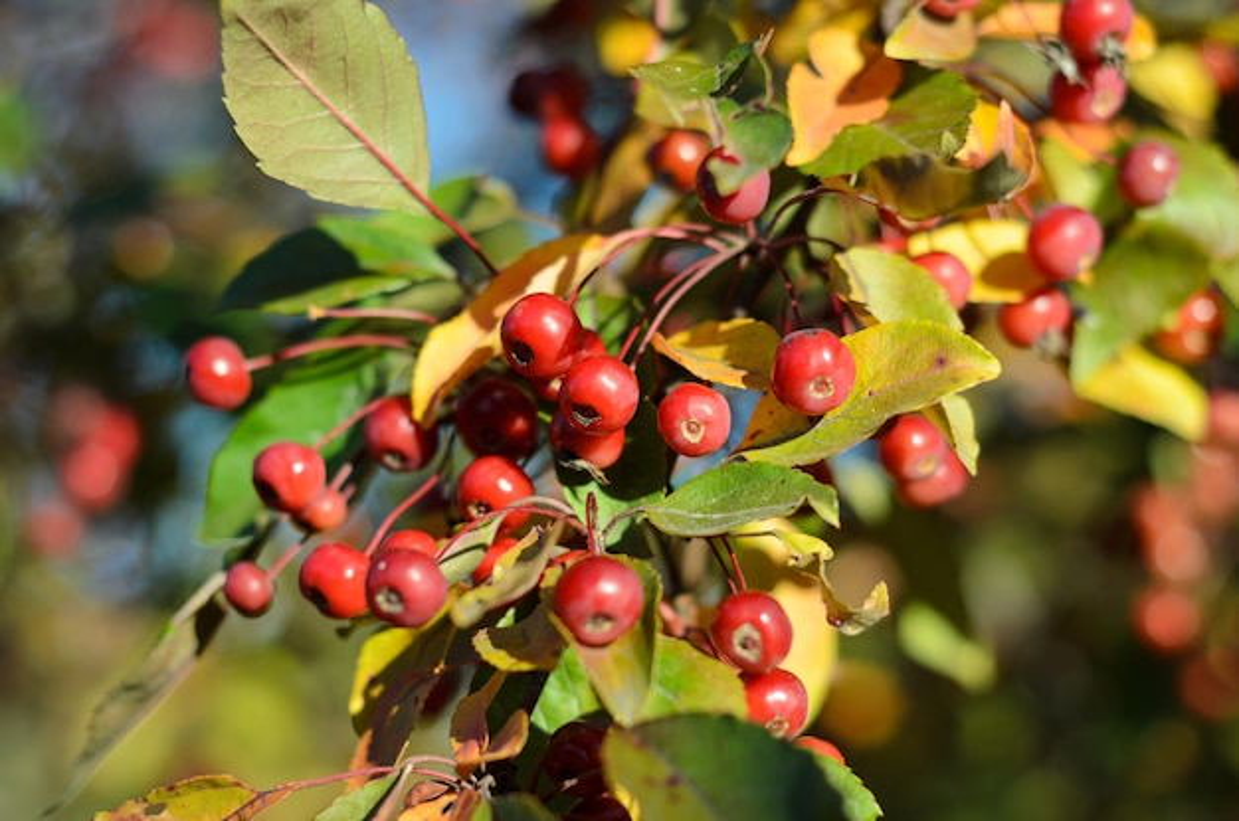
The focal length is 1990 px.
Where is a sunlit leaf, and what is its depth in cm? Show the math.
Location: (889, 384)
Edges: (753, 459), (970, 337)
Size in the image = √((970 - 753)² + (459 - 337)²) = 249 px
Actual size ≈ 3.3 cm
Distance from the camera = focal length · actual size / size in the image = 1990 · 3.3 / 249 = 26.4 cm
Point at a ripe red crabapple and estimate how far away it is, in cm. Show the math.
Location: (598, 600)
Edges: (561, 620), (640, 576)
Size in the image = √((640 - 561)² + (620 - 576)²) = 90 px
Actual size ≈ 1.1 cm
Distance from the camera = focal length · actual size / size in the image = 1990 · 1.1 / 90 = 24.3 cm
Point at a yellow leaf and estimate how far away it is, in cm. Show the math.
Location: (489, 309)
Edges: (412, 392), (594, 234)
Size in the image = √((594 - 412)² + (392 - 234)²) = 241 px
Actual size ≈ 3.7 cm
Distance from the camera = focal length · actual size / size in the image = 1990 · 3.7 / 241 = 30.6 cm
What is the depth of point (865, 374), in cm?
26.9
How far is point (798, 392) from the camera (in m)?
0.26
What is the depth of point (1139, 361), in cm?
36.4
